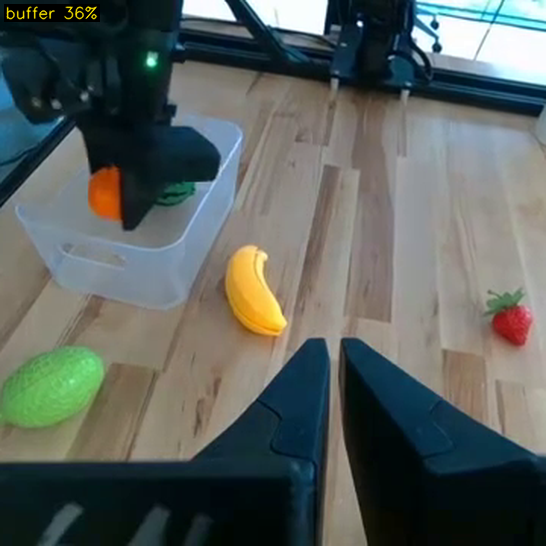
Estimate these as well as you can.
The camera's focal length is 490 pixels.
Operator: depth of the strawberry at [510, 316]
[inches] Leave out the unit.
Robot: 17.0
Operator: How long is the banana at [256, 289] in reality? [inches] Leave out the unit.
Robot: 3.3
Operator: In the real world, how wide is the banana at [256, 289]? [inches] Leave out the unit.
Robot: 1.4
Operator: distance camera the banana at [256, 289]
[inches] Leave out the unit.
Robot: 16.3
